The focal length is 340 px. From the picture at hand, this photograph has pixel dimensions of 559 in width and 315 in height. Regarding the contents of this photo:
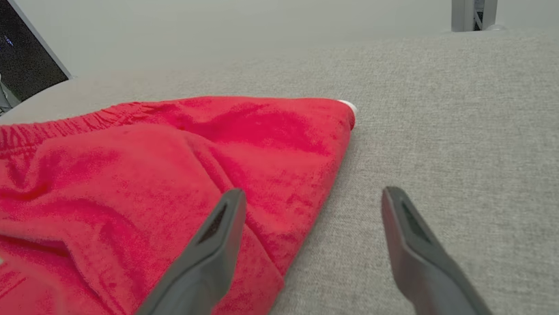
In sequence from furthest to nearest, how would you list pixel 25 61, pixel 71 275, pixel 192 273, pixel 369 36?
pixel 25 61 → pixel 369 36 → pixel 71 275 → pixel 192 273

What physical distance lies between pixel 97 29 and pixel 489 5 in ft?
2.463

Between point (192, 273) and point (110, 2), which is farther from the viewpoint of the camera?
point (110, 2)

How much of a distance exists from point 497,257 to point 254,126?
122 mm

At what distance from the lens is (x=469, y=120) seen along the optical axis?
0.179 meters

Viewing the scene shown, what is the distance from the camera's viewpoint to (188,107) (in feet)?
0.628

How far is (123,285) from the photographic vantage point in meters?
0.110

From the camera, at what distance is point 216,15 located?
0.609 m

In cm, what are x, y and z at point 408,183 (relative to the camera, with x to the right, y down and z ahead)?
(6.2, 1.3, 15.9)

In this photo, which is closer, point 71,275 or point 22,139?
point 71,275

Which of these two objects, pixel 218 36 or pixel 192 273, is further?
pixel 218 36

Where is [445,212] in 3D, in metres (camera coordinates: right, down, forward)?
(0.072, 0.024, 0.143)

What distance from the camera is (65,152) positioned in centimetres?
13.5

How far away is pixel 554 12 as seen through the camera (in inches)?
16.31

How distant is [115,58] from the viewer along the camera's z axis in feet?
2.569

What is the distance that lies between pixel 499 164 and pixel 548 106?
0.054 metres

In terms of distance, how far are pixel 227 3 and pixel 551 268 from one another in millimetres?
592

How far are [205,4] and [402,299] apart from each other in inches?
23.75

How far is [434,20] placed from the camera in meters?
0.486

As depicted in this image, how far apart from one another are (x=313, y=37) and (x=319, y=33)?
0.050 ft

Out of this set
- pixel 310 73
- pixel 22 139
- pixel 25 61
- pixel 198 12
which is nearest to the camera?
pixel 22 139

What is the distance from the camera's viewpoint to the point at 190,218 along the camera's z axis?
0.122 metres

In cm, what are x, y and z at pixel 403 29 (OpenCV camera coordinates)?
(19.6, -20.3, 51.2)
